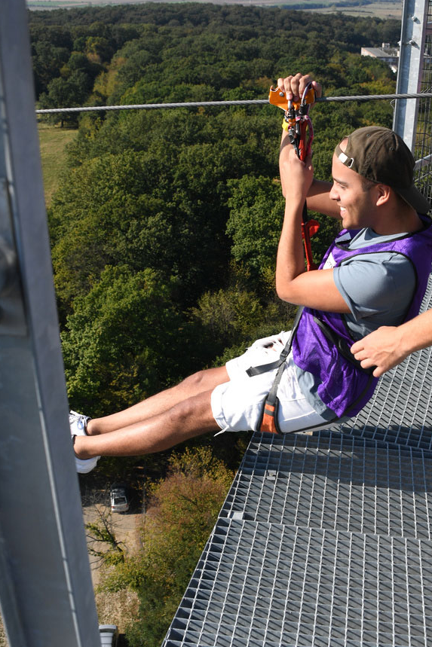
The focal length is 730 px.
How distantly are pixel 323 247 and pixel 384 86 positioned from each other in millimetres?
27022

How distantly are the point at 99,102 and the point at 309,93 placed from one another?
189ft

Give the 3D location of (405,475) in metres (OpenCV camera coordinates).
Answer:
(1.04, 0.84, 3.96)

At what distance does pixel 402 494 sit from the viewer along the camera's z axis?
3830 mm

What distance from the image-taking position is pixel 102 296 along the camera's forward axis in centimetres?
2611

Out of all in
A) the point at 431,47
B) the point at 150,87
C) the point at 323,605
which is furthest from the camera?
the point at 150,87

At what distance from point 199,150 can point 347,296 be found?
3469cm

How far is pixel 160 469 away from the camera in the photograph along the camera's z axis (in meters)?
24.6

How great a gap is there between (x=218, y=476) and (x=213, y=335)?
8.91 metres

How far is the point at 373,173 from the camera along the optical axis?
278 cm

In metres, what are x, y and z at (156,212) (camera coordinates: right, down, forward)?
(-2.67, -4.99, 32.71)

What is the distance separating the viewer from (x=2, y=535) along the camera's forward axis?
3.76 feet

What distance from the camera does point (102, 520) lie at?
905 inches

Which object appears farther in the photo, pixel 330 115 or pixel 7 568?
pixel 330 115

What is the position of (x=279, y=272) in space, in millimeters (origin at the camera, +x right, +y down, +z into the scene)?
(262, -212, 2983)

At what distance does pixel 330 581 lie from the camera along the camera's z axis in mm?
3317

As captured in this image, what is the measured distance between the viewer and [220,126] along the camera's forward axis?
40.9 m

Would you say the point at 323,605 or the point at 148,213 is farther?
the point at 148,213

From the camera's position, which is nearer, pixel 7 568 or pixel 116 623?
pixel 7 568

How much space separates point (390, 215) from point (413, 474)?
5.59 ft

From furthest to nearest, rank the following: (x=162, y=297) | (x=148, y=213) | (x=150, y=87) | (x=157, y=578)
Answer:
(x=150, y=87), (x=148, y=213), (x=162, y=297), (x=157, y=578)

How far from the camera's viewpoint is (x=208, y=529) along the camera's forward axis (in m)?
18.5

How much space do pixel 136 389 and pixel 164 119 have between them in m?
22.6
